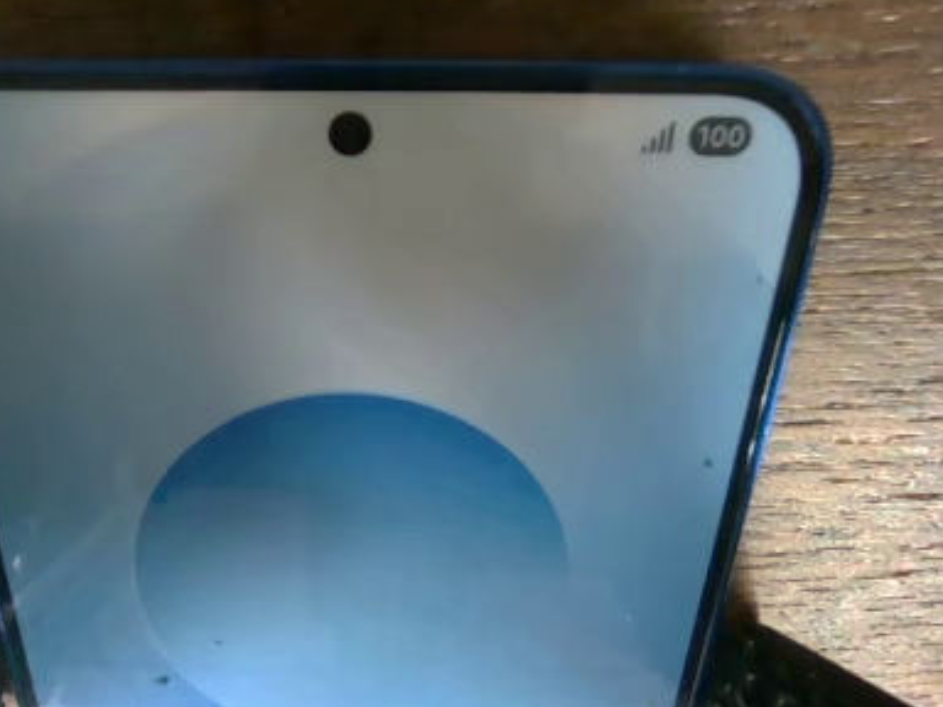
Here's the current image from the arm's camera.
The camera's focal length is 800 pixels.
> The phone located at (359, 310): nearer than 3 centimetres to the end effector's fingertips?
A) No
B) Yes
A
